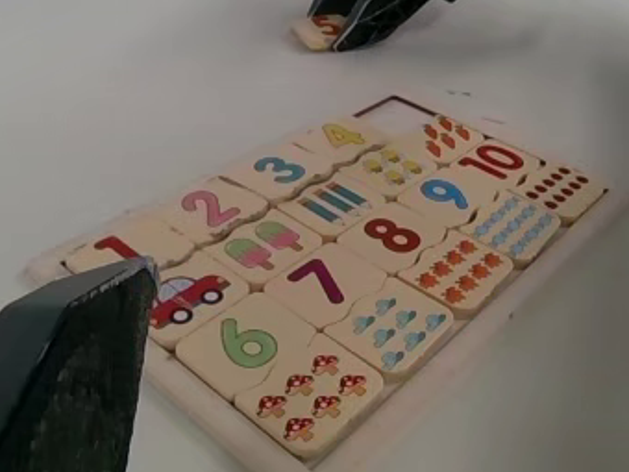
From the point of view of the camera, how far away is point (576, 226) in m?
0.279

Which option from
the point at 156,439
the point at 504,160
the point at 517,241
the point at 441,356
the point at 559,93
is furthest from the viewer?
the point at 559,93

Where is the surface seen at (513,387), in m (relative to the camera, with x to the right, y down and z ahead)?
(0.059, 0.045, 0.217)

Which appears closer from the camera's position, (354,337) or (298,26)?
(354,337)

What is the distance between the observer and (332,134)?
12.53 inches

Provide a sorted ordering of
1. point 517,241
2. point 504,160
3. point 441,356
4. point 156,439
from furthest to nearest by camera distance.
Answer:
point 504,160 → point 517,241 → point 441,356 → point 156,439

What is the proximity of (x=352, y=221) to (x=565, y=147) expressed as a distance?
0.125 metres

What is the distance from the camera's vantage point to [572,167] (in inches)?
12.18

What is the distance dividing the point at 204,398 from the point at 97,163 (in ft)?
0.433

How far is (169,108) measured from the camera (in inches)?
13.29

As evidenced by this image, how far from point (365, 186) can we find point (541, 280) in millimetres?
77

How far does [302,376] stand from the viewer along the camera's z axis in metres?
0.212

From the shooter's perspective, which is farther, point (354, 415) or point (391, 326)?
point (391, 326)

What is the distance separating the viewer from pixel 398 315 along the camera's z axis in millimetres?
233

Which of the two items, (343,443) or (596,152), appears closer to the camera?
(343,443)

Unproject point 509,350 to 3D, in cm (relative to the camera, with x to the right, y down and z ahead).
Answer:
(6.1, 3.6, 22.9)

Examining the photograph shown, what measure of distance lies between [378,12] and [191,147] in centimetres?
14.9

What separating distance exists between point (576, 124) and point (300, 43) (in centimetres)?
15.5

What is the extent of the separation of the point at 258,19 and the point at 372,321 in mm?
257

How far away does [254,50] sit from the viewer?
394mm

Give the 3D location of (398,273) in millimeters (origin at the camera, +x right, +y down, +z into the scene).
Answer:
(29, 12, 249)

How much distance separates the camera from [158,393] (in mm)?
208

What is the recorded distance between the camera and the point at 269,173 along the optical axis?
0.291 metres
